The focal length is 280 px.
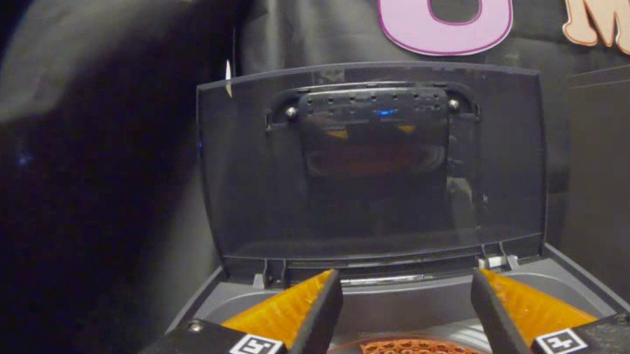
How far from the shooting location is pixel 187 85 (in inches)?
13.12

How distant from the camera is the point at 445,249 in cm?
24.3

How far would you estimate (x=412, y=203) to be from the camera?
0.243m

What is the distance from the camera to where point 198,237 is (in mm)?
320

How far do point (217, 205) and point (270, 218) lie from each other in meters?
0.056

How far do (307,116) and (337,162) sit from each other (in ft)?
0.171

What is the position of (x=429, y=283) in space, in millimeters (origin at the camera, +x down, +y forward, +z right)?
(106, 211, 89)

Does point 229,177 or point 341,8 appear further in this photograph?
point 341,8

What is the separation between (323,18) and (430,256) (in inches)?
19.45

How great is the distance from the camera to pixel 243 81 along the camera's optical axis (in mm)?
248

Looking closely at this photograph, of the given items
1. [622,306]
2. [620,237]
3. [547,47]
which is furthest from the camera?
[547,47]

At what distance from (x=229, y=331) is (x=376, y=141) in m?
0.199

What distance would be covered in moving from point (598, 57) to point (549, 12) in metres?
0.159

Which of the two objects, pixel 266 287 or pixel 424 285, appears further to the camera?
pixel 266 287

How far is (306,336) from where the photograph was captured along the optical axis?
90mm

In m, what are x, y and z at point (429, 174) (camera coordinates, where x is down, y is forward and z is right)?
(-0.001, 0.236, 0.100)

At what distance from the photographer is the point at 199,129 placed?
26.1cm

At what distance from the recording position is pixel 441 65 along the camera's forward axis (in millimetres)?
215

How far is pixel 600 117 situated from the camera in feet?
0.506

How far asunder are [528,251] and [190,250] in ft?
1.228

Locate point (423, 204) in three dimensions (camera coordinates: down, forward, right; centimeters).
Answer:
(2.9, 24.2, 9.6)

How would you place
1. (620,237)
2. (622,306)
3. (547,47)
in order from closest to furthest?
(622,306)
(620,237)
(547,47)
